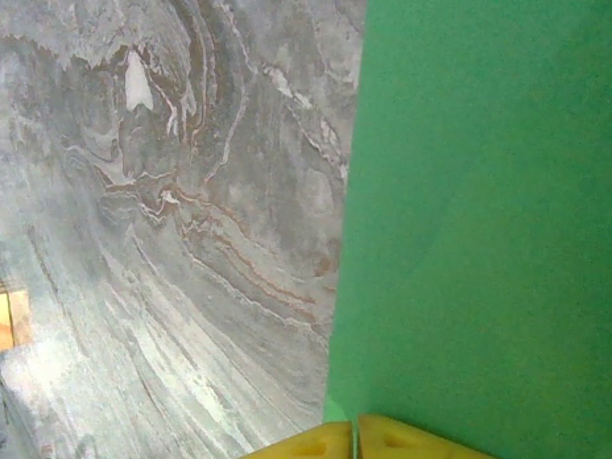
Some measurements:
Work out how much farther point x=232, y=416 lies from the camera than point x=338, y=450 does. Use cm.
6.8 cm
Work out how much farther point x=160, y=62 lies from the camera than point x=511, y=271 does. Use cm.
8.2 cm
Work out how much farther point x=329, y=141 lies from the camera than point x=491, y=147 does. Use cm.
2.9 cm
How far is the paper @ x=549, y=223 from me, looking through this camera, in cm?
6.0 cm
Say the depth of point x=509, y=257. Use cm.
6.5 cm
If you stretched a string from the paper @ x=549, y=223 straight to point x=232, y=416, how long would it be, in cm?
11.1 cm
